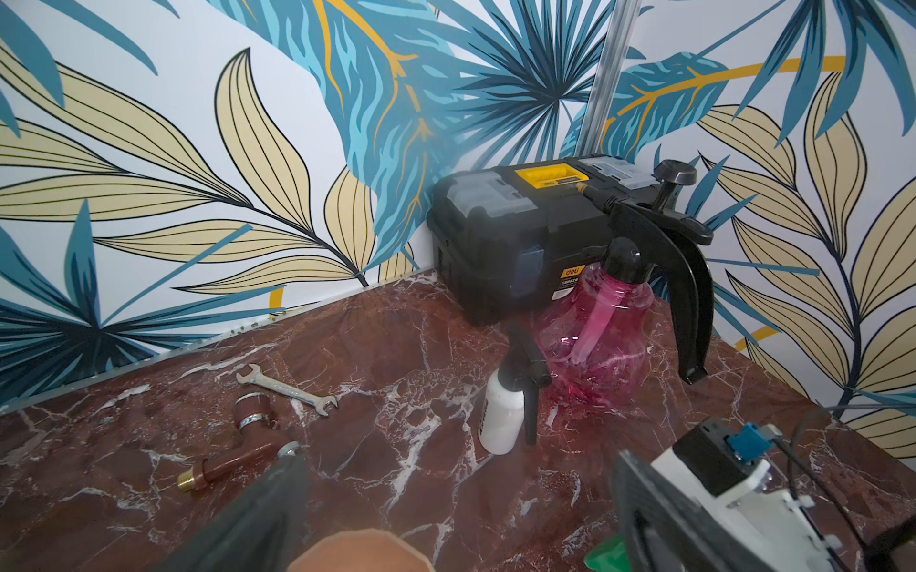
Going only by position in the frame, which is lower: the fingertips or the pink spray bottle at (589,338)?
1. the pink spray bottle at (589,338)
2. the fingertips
2
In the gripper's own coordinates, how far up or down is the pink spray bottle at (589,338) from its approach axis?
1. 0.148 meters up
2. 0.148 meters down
2
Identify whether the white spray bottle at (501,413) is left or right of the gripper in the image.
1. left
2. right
2
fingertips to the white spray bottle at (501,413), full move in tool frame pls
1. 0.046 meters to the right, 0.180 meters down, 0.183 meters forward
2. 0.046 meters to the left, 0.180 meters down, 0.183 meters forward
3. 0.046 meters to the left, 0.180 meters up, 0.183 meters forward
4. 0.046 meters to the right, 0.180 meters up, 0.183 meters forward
1
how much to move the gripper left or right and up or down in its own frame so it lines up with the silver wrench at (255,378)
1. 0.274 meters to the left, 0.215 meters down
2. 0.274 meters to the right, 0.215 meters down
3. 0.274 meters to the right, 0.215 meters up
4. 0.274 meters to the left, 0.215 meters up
1
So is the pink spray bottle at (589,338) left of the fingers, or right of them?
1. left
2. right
2
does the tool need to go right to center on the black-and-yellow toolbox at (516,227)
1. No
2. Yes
2
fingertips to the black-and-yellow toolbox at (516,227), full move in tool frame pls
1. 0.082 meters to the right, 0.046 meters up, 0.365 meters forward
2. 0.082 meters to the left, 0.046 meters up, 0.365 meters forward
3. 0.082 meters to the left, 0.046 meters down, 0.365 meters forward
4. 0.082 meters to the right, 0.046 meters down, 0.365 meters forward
4
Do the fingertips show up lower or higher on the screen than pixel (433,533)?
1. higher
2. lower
1
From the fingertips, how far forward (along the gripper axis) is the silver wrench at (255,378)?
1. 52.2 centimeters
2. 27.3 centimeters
2
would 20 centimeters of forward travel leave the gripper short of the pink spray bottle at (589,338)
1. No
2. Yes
2
